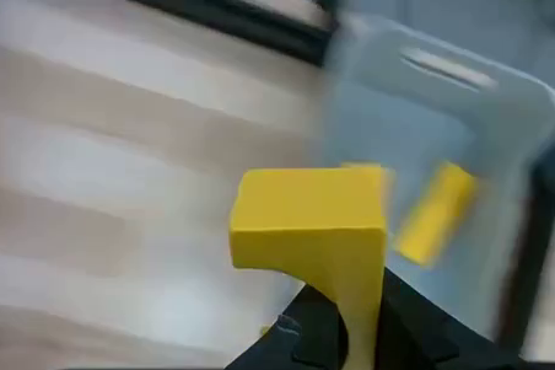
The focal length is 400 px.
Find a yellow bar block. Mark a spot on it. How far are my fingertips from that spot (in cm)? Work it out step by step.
Where the fingertips would meet: pixel (358, 287), depth ≈ 10.9 cm
Yellow bar block: pixel (437, 214), depth ≈ 29.2 cm
Forward = object depth - fingertip depth = 29.2 - 10.9 = 18.3 cm
Right of the fingertips ≈ 7.6 cm
Down from the fingertips ≈ -2.2 cm
Distance = √(forward² + right² + down²) = √(18.3² + 7.6² + (-2.2)²) = 19.9 cm
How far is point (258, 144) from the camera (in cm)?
28.3
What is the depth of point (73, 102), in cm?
26.2
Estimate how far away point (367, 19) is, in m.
0.286
